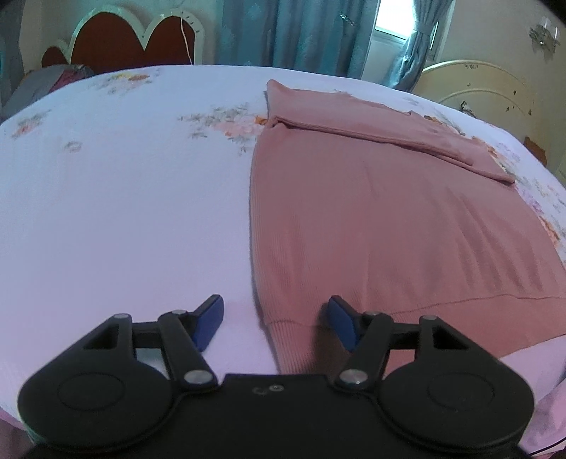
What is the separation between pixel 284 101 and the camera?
439 mm

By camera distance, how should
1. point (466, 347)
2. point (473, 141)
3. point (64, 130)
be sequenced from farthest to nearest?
point (473, 141), point (64, 130), point (466, 347)

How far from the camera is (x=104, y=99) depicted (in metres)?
0.415

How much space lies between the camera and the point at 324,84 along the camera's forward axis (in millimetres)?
591

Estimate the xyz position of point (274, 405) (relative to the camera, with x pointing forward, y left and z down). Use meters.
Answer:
(0.051, 0.001, 0.037)

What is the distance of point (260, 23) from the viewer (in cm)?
109.4

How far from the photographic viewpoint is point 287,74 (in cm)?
61.9

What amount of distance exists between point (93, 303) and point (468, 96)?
211.6 centimetres

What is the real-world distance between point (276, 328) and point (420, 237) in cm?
16.6

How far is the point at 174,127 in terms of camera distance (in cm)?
33.3

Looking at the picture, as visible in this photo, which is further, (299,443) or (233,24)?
(233,24)

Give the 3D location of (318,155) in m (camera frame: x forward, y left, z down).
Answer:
(0.306, -0.049, -0.103)

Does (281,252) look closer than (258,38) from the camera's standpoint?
Yes

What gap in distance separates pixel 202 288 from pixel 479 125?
40.37 inches

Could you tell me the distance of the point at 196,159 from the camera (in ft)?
0.903

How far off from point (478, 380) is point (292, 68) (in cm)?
165.6

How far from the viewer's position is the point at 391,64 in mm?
1280

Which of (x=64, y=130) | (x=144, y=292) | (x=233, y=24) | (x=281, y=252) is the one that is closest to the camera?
(x=144, y=292)

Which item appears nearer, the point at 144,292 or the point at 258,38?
the point at 144,292

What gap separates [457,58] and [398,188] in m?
1.797

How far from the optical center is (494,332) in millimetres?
164

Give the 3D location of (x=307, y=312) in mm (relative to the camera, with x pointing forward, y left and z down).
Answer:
(162, -18, 46)

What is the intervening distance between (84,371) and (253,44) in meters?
1.613
